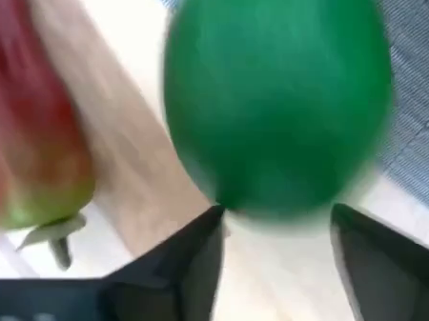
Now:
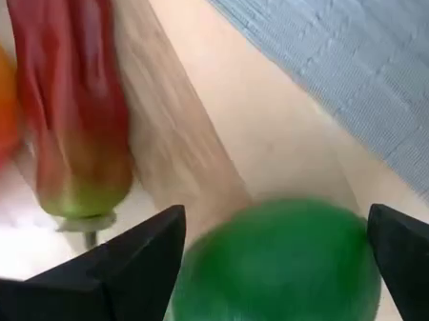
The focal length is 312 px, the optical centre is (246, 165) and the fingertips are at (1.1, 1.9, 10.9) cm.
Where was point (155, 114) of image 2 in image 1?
[91, 114]
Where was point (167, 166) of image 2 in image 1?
[112, 169]
